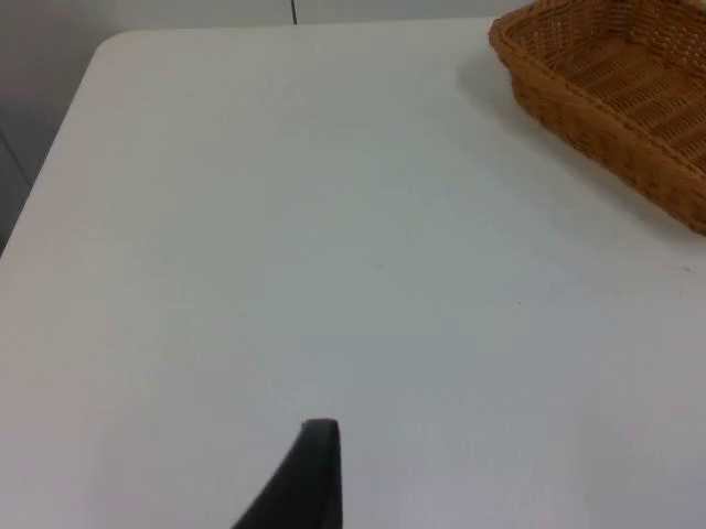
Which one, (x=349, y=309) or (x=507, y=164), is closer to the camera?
(x=349, y=309)

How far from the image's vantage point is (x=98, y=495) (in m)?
0.398

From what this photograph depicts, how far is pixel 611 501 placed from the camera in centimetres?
39.0

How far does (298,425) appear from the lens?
1.396 ft

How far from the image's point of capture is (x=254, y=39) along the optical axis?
73.8cm

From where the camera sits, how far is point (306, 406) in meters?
0.435

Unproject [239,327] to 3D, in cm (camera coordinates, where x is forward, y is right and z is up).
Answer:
(47.8, -8.3, -3.6)

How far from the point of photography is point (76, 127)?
2.104 ft

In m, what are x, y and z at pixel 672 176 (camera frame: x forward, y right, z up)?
(0.499, 0.230, 0.073)

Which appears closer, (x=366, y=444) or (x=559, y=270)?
(x=366, y=444)

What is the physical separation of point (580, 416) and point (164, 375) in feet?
0.887

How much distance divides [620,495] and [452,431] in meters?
0.101

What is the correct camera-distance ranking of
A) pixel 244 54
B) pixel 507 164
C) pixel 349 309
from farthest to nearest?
1. pixel 244 54
2. pixel 507 164
3. pixel 349 309

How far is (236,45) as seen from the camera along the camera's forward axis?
73.0 cm

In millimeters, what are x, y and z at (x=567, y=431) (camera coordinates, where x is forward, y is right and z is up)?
(419, 129, -95)

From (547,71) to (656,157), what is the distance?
0.123 m

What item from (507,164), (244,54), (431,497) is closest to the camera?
(431,497)

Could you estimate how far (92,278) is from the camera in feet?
1.682

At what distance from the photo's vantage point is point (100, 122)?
0.645 meters

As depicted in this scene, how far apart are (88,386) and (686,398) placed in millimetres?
386

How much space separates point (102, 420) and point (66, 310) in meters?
0.103

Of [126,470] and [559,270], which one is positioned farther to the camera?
[559,270]

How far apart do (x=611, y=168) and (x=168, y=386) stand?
1.294 ft
